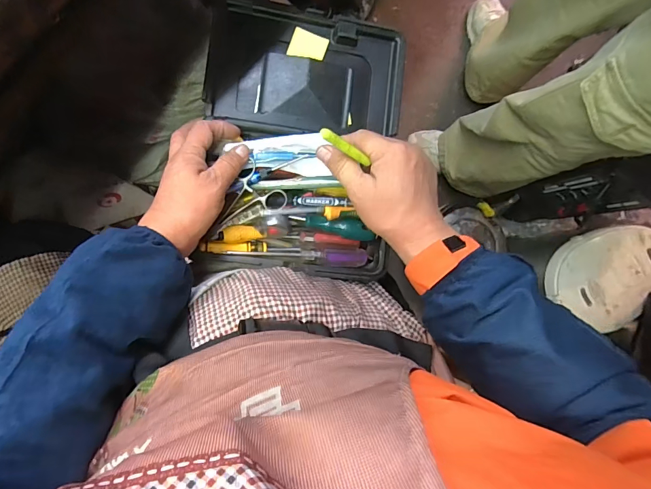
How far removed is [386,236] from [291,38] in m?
0.288

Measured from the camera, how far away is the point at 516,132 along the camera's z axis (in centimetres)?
75.2

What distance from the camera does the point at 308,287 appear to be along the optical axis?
398 millimetres

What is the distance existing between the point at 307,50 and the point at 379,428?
0.455m

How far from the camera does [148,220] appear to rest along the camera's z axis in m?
0.348

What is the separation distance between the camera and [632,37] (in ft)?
1.672

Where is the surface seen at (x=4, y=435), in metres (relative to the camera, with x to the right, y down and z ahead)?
(-0.206, 0.122, 0.228)

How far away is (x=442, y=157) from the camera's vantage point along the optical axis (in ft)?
3.584

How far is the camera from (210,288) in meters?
0.404

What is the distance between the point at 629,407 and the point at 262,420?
0.908 ft

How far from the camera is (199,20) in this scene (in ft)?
2.375

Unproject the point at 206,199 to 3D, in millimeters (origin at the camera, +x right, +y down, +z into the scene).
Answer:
(-114, -43, 362)

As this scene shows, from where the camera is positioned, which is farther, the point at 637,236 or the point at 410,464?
the point at 637,236

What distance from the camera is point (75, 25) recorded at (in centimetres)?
62.5

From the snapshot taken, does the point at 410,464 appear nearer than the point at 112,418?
Yes

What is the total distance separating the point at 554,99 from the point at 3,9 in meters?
0.668

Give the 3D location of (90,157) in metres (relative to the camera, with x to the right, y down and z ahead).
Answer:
(-0.528, -0.194, 0.830)

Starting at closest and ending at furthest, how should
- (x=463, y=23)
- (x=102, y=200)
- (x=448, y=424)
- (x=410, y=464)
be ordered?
(x=410, y=464), (x=448, y=424), (x=102, y=200), (x=463, y=23)

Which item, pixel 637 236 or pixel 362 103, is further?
pixel 637 236

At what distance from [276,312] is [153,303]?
10.8 cm

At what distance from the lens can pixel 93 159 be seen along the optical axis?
0.834 metres

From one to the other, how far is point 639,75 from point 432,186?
0.311m

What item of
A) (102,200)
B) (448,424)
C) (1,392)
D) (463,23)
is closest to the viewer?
(448,424)
